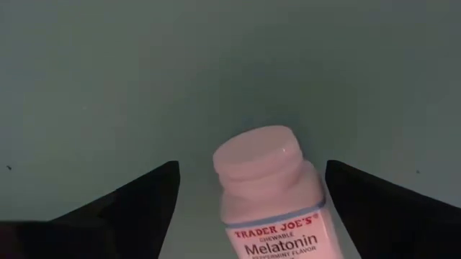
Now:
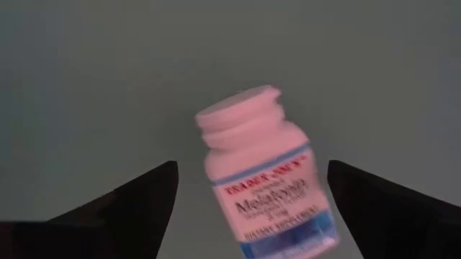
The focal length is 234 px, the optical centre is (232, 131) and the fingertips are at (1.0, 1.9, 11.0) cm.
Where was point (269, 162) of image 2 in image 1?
[280, 215]
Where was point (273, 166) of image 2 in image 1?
[284, 220]
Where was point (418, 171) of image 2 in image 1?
out of view
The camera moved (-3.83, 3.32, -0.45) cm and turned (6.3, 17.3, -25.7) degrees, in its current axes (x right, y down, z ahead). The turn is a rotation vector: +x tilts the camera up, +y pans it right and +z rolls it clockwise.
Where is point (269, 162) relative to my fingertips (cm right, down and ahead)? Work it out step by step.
Same point in image 1: (280, 215)
Lens distortion: small
Without the rotation = (280, 215) rotated by (-6.3, -17.3, 25.7) degrees = (162, 243)
Disparity in x = 162 - 269 = -107 px
Pixels from centre = 162 - 232 = -70 px
Depth = (focal length * move right - pixels from centre * move ahead) / disparity = (234 * (-3.83) - (-70) * (-0.45)) / (-107) = (-896.22 - 31.5) / (-107) = -927.72 / (-107) = 8.7 cm
Right of the camera = (x - centre x) * depth / focal length = (269 - 232) * 8.7 / 234 = 1.4 cm
Down from the camera = (y - centre y) * depth / focal length = (162 - 131) * 8.7 / 234 = 1.2 cm
From the fingertips = (right, down, depth) - fingertips = (1.4, 1.2, 8.7) - (1.0, 1.9, 11.0) = (0.4, -0.7, -2.3) cm
Is that point where the fingertips would close? maybe
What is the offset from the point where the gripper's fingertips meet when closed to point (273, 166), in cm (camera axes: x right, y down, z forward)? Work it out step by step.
Same point in image 1: (284, 220)
Lens distortion: small
Without the rotation = (284, 220) rotated by (-6.3, -17.3, 25.7) degrees = (163, 249)
Disparity in x = 163 - 273 = -110 px
Pixels from centre = 163 - 232 = -69 px
Depth = (focal length * move right - pixels from centre * move ahead) / disparity = (234 * (-3.83) - (-69) * (-0.45)) / (-110) = (-896.22 - 31.05) / (-110) = -927.27 / (-110) = 8.4 cm
Right of the camera = (x - centre x) * depth / focal length = (273 - 232) * 8.4 / 234 = 1.5 cm
Down from the camera = (y - centre y) * depth / focal length = (166 - 131) * 8.4 / 234 = 1.3 cm
From the fingertips = (right, down, depth) - fingertips = (1.5, 1.3, 8.4) - (1.0, 1.9, 11.0) = (0.5, -0.6, -2.6) cm
Is that point where the fingertips would close? maybe
